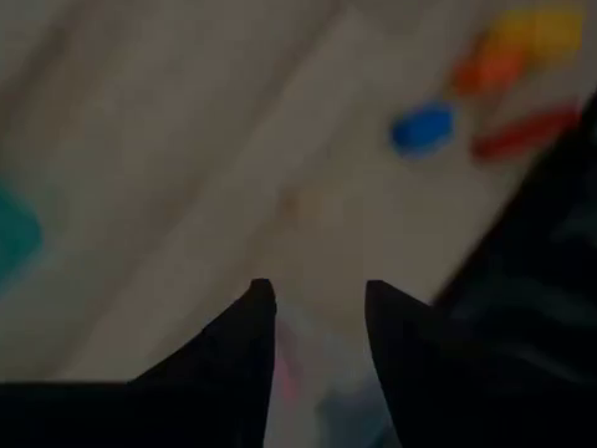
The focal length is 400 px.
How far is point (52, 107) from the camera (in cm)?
26.7
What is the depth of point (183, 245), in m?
0.293
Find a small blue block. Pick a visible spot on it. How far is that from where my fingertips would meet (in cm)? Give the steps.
Where the fingertips would meet: pixel (323, 298), depth ≈ 11.0 cm
Small blue block: pixel (423, 128), depth ≈ 27.8 cm
Forward = object depth - fingertip depth = 27.8 - 11.0 = 16.8 cm
Right of the fingertips ≈ 8.5 cm
Down from the fingertips ≈ -8.8 cm
Distance = sqrt(forward^2 + right^2 + down^2) = sqrt(16.8^2 + 8.5^2 + (-8.8)^2) = 20.8 cm
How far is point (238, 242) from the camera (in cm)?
29.9
